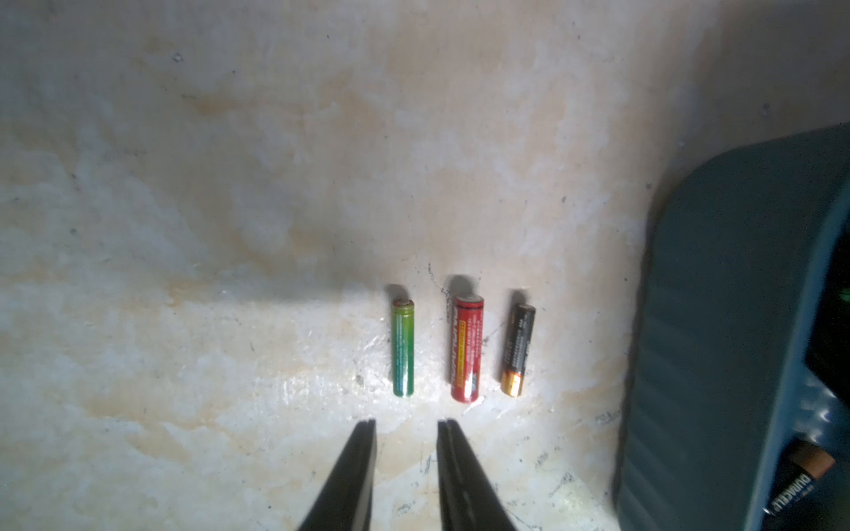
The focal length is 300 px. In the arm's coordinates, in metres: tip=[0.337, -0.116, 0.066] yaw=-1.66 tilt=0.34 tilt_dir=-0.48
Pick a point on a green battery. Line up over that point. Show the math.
Green battery: at (403, 306)
Spot straight below the gripper: (402, 367)
Error right in the image ≈ 0.000 m
Error up in the image ≈ 0.028 m
Image right, in the arm's axes = (cos(yaw), sin(yaw)) = (cos(-1.66), sin(-1.66)) = (-0.089, -0.996)
Image up, in the arm's axes = (-sin(yaw), cos(yaw)) = (0.996, -0.089)
Move = error right × image right + error up × image up = 0.000 × (-0.089, -0.996) + 0.028 × (0.996, -0.089) = (0.028, -0.002) m
New position = tip + move = (0.337, -0.116) + (0.028, -0.002) = (0.365, -0.118) m
Distance to move = √(0.028² + (-0.002)²) = 0.028 m
Lined up before the move (within 0.02 m)? 0.028 ≥ 0.02, so no
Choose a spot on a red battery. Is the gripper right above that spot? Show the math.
Red battery: at (467, 325)
Spot straight below the gripper: (402, 367)
Error right in the image ≈ 0.029 m
Error up in the image ≈ 0.020 m
Image right, in the arm's axes = (cos(yaw), sin(yaw)) = (cos(-1.66), sin(-1.66)) = (-0.089, -0.996)
Image up, in the arm's axes = (-sin(yaw), cos(yaw)) = (0.996, -0.089)
Move = error right × image right + error up × image up = 0.029 × (-0.089, -0.996) + 0.020 × (0.996, -0.089) = (0.017, -0.031) m
New position = tip + move = (0.337, -0.116) + (0.017, -0.031) = (0.354, -0.147) m
Distance to move = √(0.017² + (-0.031)²) = 0.035 m
Lined up (within 0.02 m)? 0.035 ≥ 0.02, so no
